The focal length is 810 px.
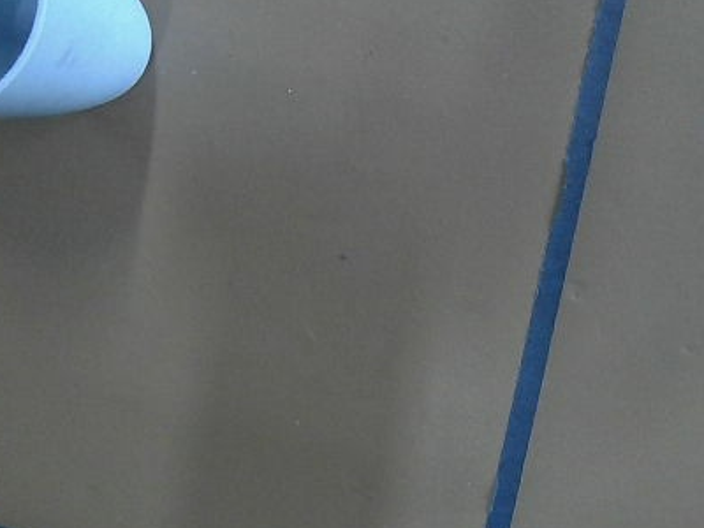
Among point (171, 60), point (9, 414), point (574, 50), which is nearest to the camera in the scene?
point (574, 50)

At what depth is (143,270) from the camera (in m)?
0.36

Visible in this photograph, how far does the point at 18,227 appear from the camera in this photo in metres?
0.37

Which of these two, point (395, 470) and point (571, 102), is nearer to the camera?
point (571, 102)

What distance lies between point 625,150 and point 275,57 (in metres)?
0.15

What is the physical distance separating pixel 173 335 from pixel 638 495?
20.6 centimetres

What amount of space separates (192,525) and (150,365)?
73mm

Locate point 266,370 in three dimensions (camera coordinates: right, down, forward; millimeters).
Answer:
(-37, 46, 356)

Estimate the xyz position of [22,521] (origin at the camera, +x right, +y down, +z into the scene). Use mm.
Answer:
(-151, 118, 385)

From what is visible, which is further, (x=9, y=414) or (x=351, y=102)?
(x=9, y=414)

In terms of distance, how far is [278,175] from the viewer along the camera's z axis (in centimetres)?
34.5

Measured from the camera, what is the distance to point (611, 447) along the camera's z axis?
0.33 m

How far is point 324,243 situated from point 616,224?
12.0cm

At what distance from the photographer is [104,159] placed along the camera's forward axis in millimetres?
358

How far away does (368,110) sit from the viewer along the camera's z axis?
33.5cm

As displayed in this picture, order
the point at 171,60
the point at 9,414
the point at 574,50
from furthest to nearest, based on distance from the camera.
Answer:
1. the point at 9,414
2. the point at 171,60
3. the point at 574,50

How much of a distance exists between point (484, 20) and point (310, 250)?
0.12 m

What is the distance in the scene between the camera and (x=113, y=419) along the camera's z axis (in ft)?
1.22

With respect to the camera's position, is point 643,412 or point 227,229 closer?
point 643,412

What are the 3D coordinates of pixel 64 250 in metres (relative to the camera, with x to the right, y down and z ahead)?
(-0.128, -0.006, 0.366)

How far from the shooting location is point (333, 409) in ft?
1.16

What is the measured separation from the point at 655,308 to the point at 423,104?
0.408ft

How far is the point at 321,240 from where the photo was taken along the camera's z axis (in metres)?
0.34
